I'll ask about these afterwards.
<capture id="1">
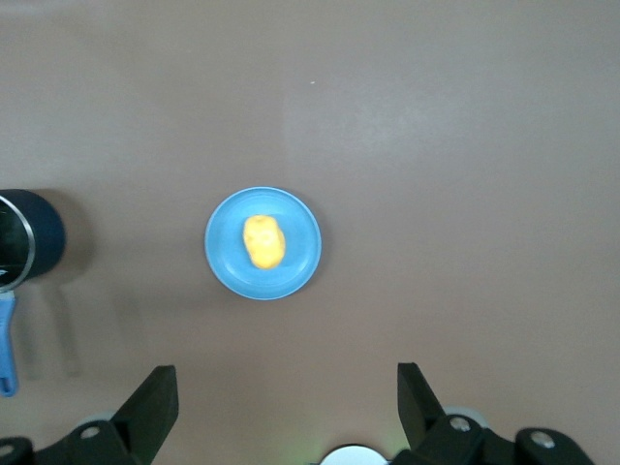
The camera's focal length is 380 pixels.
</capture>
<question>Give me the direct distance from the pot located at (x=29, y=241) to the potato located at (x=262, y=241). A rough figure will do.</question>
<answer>Roughly 0.36 metres</answer>
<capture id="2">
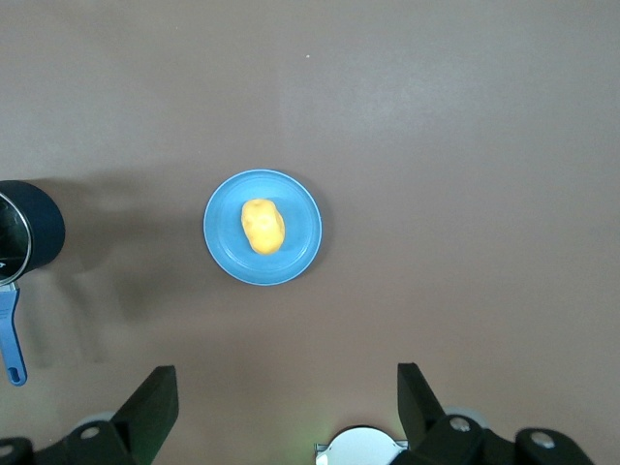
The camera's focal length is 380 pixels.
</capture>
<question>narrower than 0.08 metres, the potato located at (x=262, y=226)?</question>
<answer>Yep</answer>
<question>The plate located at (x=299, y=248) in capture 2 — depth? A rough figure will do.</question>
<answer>Roughly 0.63 metres</answer>
